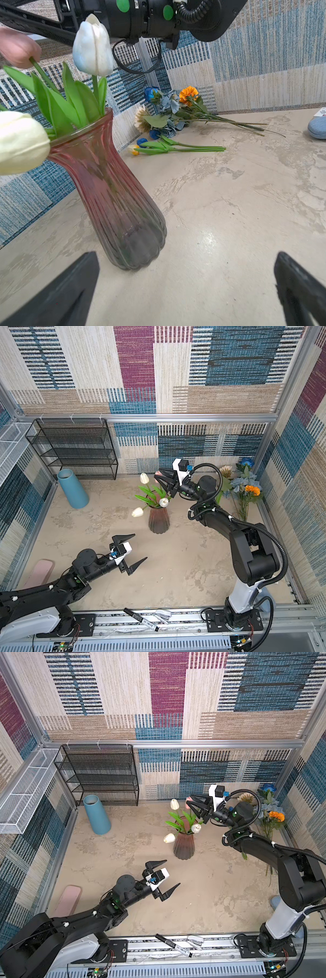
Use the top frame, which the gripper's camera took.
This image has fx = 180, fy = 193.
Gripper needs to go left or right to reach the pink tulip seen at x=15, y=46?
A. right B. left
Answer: B
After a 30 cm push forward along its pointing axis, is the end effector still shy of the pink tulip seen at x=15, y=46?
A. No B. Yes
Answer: A
